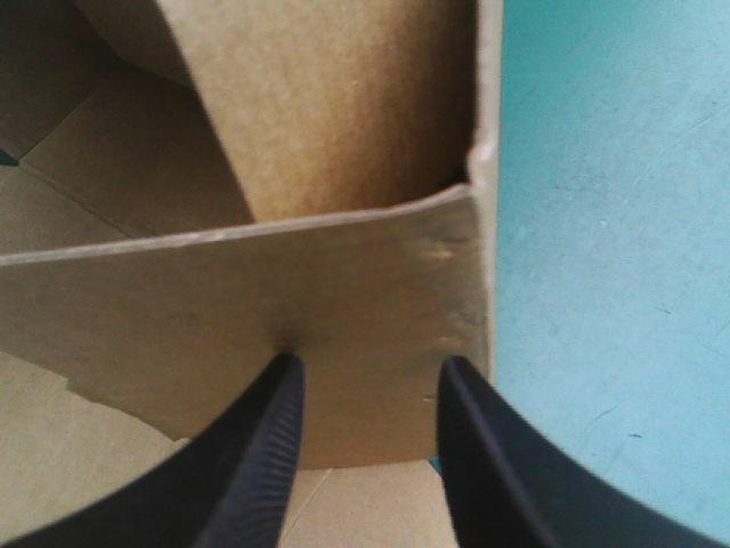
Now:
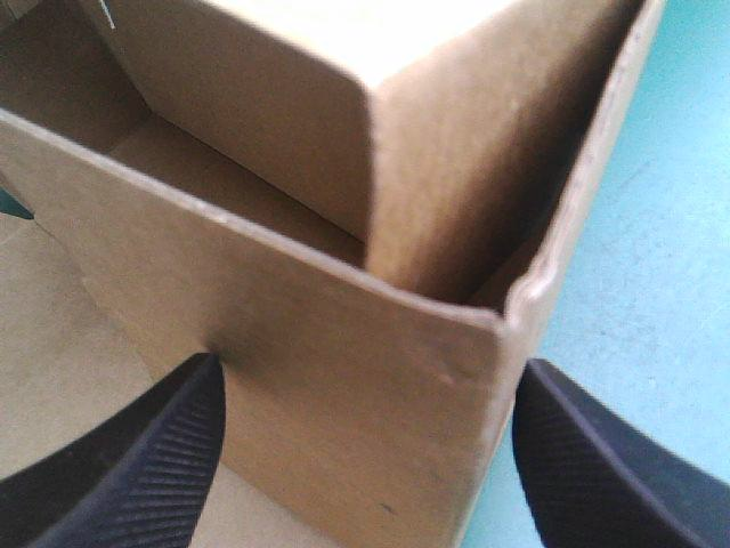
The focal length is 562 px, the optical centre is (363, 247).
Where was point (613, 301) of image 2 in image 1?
[565, 159]
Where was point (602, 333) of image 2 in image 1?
[557, 188]
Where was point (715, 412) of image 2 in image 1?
[661, 240]
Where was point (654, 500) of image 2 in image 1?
on the gripper
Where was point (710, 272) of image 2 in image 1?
[652, 119]
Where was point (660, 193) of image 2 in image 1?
[605, 53]
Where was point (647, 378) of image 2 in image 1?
[599, 220]
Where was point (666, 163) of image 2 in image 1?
[609, 25]
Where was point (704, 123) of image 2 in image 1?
out of view
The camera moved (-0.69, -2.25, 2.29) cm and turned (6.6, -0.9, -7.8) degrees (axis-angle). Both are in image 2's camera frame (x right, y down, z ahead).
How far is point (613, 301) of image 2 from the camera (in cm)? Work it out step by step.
Match in image 1: (565, 159)
Lens distortion: small
Corrected for the turn = (565, 159) rotated by (-6.6, 0.9, 7.8) degrees = (579, 253)
Shift in y = 253 - 301 = -48 px
Pixels from centre = 253 - 247 = 6 px
Depth = (focal length * move down - pixels from centre * move ahead) / shift = (562 * (-2.25) - 6 * 2.29) / (-48) = (-1264.5 - 13.74) / (-48) = -1278.24 / (-48) = 26.6 cm
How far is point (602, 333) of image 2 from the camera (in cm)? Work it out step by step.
Match in image 1: (557, 188)
Lens distortion: small
Corrected for the turn = (557, 188) rotated by (-6.6, 0.9, 7.8) degrees = (568, 280)
Shift in y = 280 - 333 = -53 px
Pixels from centre = 280 - 247 = 33 px
Depth = (focal length * move down - pixels from centre * move ahead) / shift = (562 * (-2.25) - 33 * 2.29) / (-53) = (-1264.5 - 75.57) / (-53) = -1340.07 / (-53) = 25.3 cm
